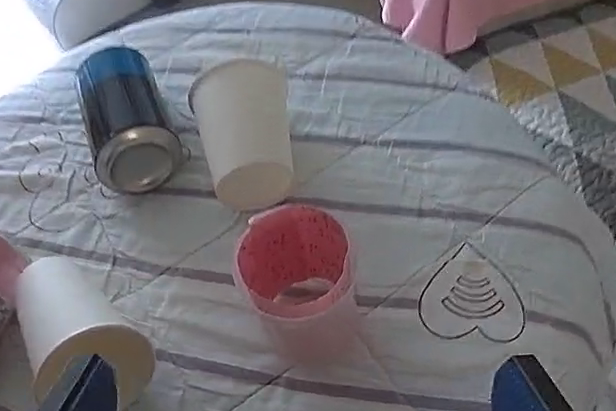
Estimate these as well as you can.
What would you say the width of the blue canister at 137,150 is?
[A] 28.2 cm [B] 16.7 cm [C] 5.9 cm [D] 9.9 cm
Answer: C
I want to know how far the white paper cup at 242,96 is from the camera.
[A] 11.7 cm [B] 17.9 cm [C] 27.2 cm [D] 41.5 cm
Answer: D
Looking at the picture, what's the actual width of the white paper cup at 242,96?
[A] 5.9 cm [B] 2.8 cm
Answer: A
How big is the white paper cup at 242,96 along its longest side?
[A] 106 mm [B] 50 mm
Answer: A
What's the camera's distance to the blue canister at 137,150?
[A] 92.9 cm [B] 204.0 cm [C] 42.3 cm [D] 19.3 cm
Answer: C
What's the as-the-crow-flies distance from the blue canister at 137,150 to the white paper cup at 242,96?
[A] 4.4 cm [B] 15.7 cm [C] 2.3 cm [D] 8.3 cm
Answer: D
